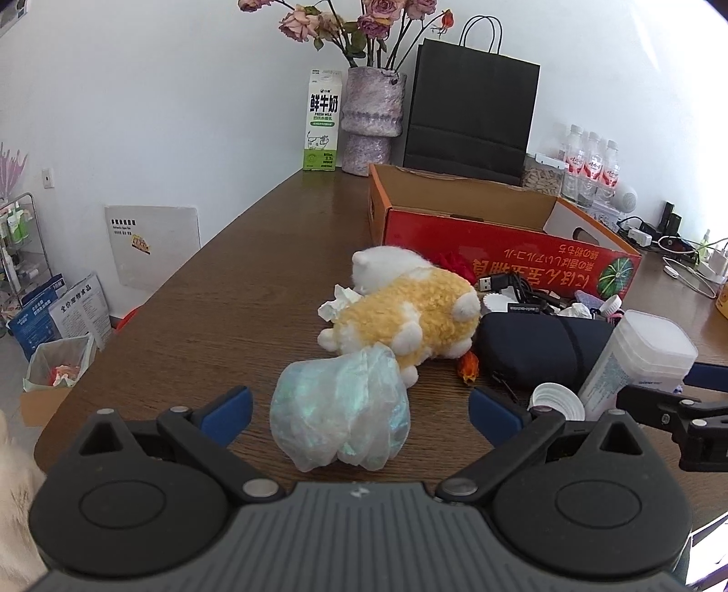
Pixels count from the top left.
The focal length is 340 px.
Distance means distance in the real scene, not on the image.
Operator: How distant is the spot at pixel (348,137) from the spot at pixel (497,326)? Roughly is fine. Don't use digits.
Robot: Fifty-nine centimetres
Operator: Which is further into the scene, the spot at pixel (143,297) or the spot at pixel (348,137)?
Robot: The spot at pixel (143,297)
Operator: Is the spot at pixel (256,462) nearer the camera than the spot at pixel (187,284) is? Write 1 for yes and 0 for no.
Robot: 1
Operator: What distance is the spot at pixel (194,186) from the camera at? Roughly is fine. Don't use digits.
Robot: Eighty-five centimetres
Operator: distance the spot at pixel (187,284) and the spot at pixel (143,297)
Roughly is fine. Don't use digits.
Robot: One hundred five centimetres
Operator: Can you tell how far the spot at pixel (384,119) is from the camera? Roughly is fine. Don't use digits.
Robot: Sixty-one centimetres
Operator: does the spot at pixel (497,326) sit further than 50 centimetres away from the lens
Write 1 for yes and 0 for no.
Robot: 0
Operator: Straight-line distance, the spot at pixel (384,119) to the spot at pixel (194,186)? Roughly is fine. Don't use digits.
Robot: Fifty-eight centimetres
